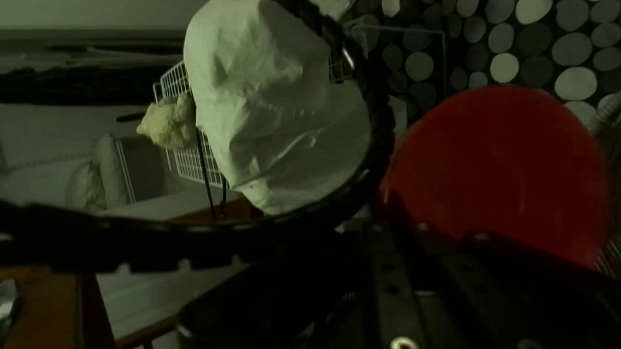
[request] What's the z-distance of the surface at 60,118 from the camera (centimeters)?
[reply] The surface at 60,118 sits about 192.9 cm away.
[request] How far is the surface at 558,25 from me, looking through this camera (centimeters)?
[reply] About 47.8 cm.
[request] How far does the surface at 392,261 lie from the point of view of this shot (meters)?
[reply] The camera is 0.101 m from the surface at 392,261.
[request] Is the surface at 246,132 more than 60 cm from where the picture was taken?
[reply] no
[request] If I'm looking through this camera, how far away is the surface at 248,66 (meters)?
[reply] Roughly 0.429 m from the viewpoint.
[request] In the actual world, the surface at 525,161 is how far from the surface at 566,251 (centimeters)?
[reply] Around 5.0 cm.
